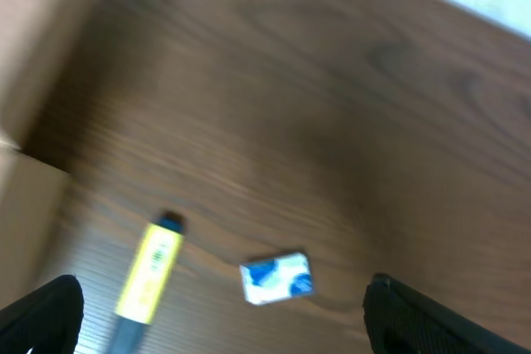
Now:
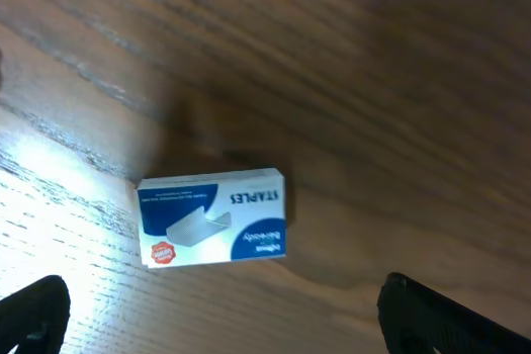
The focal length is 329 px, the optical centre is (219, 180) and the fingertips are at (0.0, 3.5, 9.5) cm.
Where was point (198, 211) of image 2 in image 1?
[271, 272]
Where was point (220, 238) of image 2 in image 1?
[283, 284]
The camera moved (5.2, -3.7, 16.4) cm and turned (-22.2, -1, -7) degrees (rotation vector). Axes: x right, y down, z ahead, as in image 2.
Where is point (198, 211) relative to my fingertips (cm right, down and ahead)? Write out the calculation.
In image 1: (271, 272)
Lens distortion: small
Without the rotation = (271, 272) rotated by (22.2, 1, 7) degrees = (272, 148)
Disparity in x = 272 - 198 = 74 px
Pixels from centre = 272 - 219 = 53 px
Depth = (focal length × move right - pixels from centre × move ahead) / disparity = (329 × 5.2 - 53 × 16.4) / 74 = (1710.8 - 869.2) / 74 = 841.6 / 74 = 11.4 cm
Right of the camera = (x - centre x) × depth / focal length = (198 - 219) × 11.4 / 329 = -0.7 cm
Down from the camera = (y - centre y) × depth / focal length = (211 - 180) × 11.4 / 329 = 1.1 cm
From the fingertips = (right, down, depth) - fingertips = (-0.7, 1.1, 11.4) - (0.0, 3.5, 9.5) = (-0.7, -2.4, 1.9) cm
Between the fingers? no
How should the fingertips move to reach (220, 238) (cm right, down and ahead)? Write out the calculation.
In image 1: (283, 284)
Lens distortion: small
Without the rotation = (283, 284) rotated by (22.2, 1, 7) degrees = (281, 161)
Disparity in y = 161 - 238 = -77 px
Pixels from centre = 161 - 180 = -19 px
Depth = (focal length × move down - pixels from centre × move ahead) / disparity = (329 × (-3.7) - (-19) × 16.4) / (-77) = (-1217.3 - (-311.6)) / (-77) = -905.7 / (-77) = 11.8 cm
Right of the camera = (x - centre x) × depth / focal length = (220 - 219) × 11.8 / 329 = 0.0 cm
Down from the camera = (y - centre y) × depth / focal length = (238 - 180) × 11.8 / 329 = 2.1 cm
From the fingertips = (right, down, depth) - fingertips = (0.0, 2.1, 11.8) - (0.0, 3.5, 9.5) = (0.0, -1.4, 2.3) cm
Between the fingers? no
